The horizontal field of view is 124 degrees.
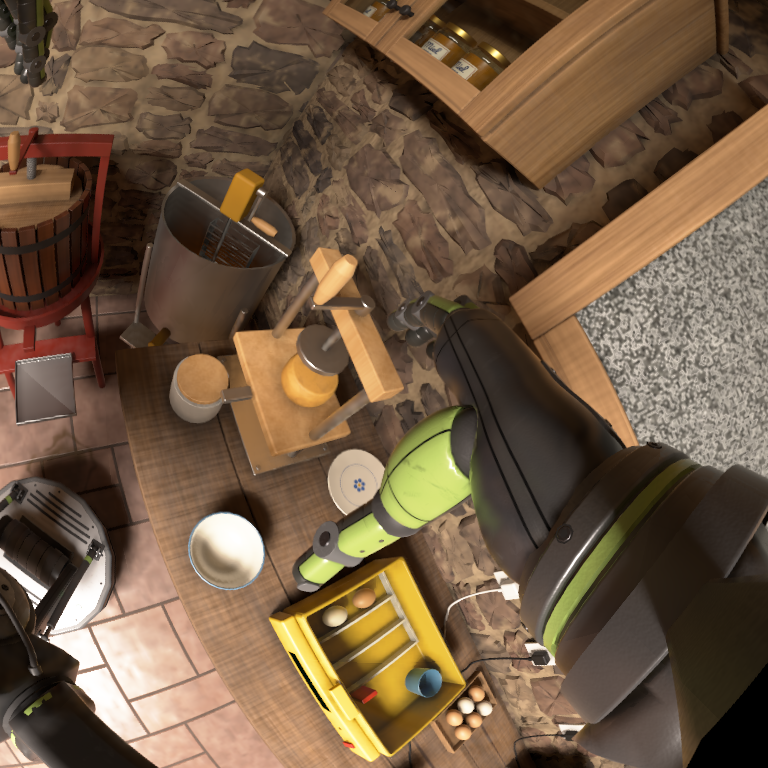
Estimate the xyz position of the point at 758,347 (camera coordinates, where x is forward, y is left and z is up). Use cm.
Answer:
(17.2, -30.6, 3.0)

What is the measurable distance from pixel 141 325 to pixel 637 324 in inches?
55.87

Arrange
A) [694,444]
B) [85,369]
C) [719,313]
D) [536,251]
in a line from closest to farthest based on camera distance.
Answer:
[719,313]
[694,444]
[536,251]
[85,369]

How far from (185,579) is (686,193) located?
2.778 feet

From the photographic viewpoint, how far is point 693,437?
223 mm

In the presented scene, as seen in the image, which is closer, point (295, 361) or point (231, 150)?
point (295, 361)

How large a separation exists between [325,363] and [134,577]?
3.946 ft

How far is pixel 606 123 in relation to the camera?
0.395 meters

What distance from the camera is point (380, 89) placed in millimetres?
754

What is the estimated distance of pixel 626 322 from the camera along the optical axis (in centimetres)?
25.9

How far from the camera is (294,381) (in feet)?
2.077

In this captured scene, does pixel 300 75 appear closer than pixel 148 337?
Yes

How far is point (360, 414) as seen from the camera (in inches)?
36.59

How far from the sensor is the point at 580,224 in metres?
0.517

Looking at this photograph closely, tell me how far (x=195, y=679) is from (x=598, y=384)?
5.202ft

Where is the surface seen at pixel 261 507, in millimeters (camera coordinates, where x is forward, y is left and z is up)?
(655, 246, -248)

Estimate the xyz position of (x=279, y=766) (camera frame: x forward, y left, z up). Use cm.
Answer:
(82.0, 44.2, -161.9)

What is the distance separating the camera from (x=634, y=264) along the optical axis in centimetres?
23.9

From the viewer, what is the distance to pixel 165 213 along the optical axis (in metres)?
0.803

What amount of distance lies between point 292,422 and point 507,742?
116.4cm

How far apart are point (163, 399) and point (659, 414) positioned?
2.573 feet

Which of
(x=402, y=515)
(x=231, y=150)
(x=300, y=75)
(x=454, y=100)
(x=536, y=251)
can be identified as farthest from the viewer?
(x=231, y=150)

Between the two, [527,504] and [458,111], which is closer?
[527,504]
